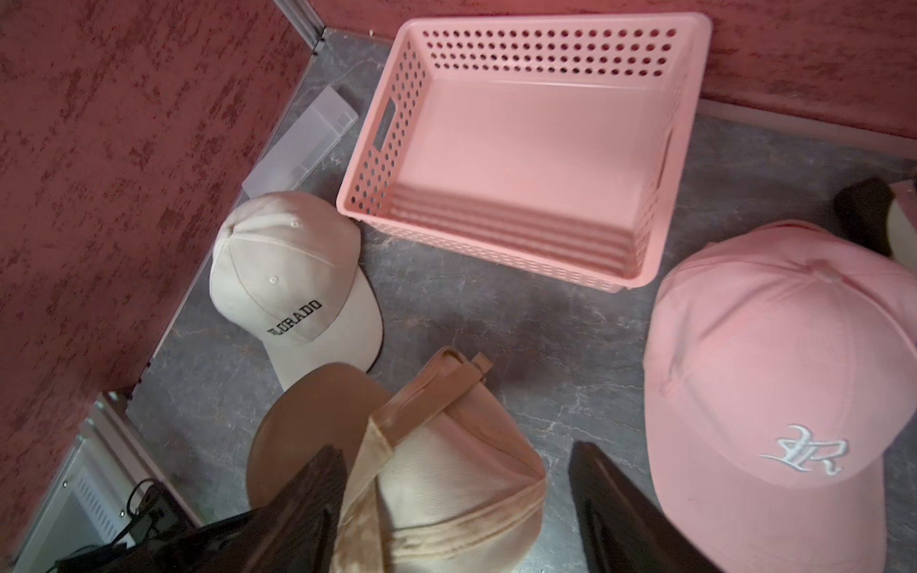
Question: If I put my fingers on the left side of the pink cap near column 781, row 356, from the camera's view, are they between the pink cap near column 781, row 356 and the tan baseball cap near column 291, row 289?
Answer: yes

Question: A bar sliding in from the left side of the image would reach which one last, the pink cap near column 781, row 356 or the tan baseball cap near column 291, row 289?
Answer: the pink cap

Question: Switching sharp focus from the pink cap near column 781, row 356 to the tan baseball cap near column 291, row 289, should the focus distance move farther or nearer?
Answer: farther

